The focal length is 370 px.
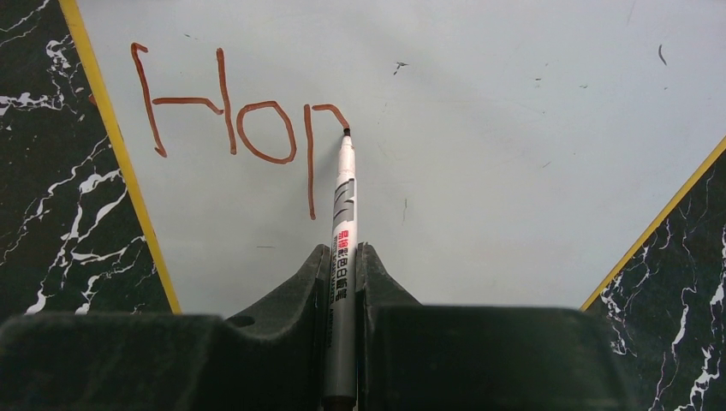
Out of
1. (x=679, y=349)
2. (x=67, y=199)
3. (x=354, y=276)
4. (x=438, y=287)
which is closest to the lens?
(x=354, y=276)

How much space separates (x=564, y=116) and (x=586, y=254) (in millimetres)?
133

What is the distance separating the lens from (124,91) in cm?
16.9

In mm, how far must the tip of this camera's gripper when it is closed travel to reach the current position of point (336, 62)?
87

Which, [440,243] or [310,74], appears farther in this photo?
[440,243]

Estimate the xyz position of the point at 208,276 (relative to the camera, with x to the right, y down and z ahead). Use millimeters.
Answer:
(-107, 46, 255)

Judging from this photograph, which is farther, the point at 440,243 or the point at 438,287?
the point at 438,287

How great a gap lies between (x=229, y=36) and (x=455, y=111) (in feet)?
0.369

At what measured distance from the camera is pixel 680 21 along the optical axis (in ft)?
0.562

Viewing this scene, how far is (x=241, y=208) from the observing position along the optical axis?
0.220 meters

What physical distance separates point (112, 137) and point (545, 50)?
21.5 centimetres

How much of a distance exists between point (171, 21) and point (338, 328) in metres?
0.140

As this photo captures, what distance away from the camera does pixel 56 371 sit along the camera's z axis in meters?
0.030

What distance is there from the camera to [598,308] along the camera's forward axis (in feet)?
1.289

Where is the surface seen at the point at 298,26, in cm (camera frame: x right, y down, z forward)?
(-2.8, -7.8, 15.8)

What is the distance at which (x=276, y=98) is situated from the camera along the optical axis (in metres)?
0.178

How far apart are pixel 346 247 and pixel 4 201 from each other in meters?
0.346

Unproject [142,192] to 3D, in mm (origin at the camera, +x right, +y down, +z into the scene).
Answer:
(-123, -10, 205)

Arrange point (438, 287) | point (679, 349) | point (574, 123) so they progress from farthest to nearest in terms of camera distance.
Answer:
point (679, 349) → point (438, 287) → point (574, 123)

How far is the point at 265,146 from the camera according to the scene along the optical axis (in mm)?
195

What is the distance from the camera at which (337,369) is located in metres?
0.100

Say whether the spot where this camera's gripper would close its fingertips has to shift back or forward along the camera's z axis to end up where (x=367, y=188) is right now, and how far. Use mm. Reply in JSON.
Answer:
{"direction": "forward", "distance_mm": 70}

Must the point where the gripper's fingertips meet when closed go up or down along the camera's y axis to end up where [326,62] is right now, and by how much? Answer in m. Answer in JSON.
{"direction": "up", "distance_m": 0.084}

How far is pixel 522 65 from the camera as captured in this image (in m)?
0.178

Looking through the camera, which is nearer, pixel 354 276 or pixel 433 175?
pixel 354 276

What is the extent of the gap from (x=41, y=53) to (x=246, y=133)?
1.006 feet

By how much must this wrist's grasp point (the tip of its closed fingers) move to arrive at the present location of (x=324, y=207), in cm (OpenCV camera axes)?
(-1.6, -1.9, 7.6)
